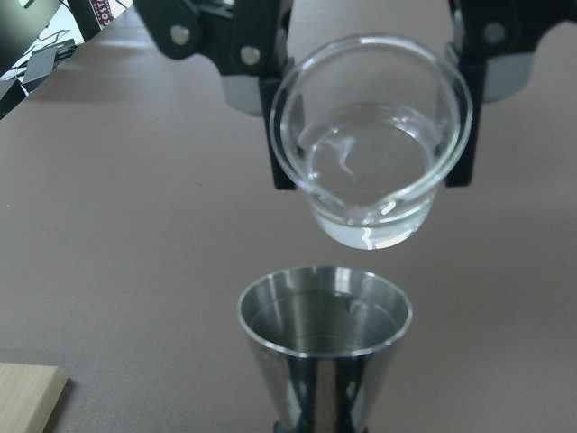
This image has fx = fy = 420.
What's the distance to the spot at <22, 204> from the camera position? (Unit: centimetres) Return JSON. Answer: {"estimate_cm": 47}
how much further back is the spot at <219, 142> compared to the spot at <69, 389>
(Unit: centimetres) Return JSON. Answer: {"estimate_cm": 22}
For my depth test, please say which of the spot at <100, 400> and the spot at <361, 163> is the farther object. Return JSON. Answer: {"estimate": "spot at <100, 400>"}
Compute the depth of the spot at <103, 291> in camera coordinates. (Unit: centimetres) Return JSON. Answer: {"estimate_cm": 37}
